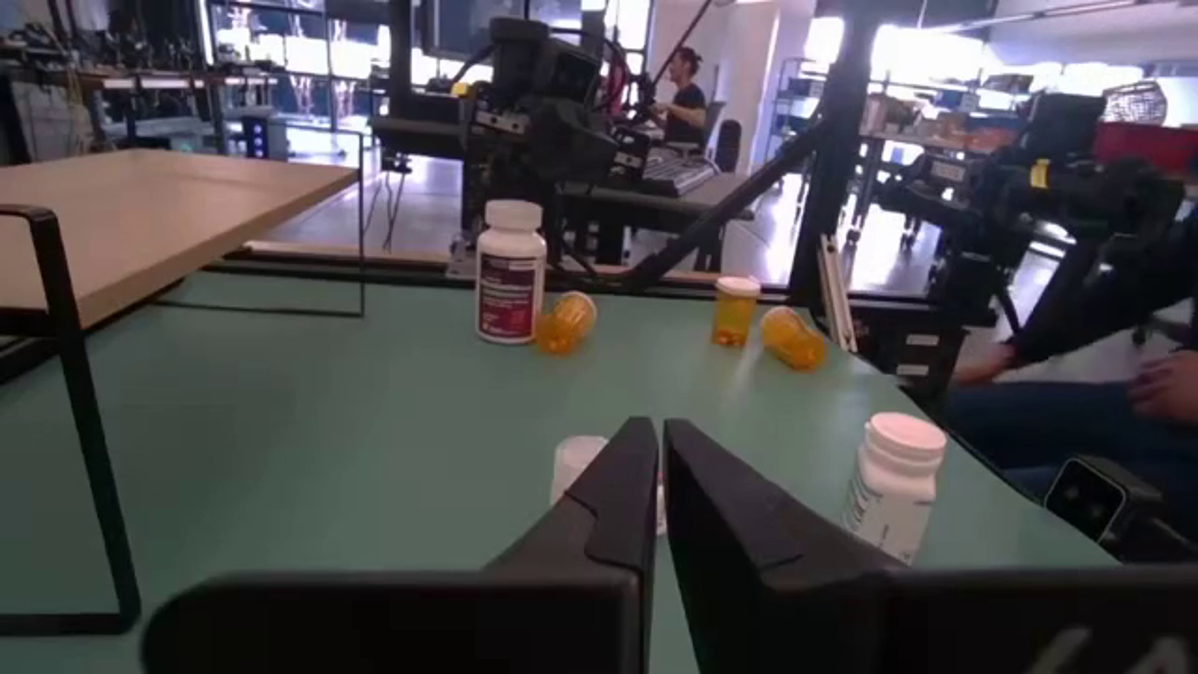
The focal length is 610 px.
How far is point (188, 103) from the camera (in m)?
4.071
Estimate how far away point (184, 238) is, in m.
0.312
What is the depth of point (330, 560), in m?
0.314
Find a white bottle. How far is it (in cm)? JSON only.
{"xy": [510, 287], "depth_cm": 56.3}
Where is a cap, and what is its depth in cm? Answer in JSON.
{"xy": [513, 214], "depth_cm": 54.9}
